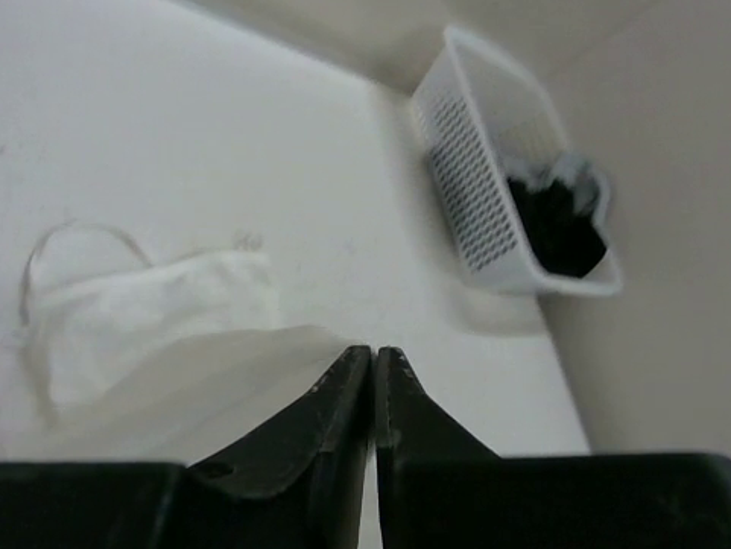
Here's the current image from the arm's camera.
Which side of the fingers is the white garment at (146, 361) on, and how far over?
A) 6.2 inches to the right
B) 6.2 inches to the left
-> B) 6.2 inches to the left
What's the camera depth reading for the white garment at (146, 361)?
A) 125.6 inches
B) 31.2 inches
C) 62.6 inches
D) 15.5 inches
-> D) 15.5 inches
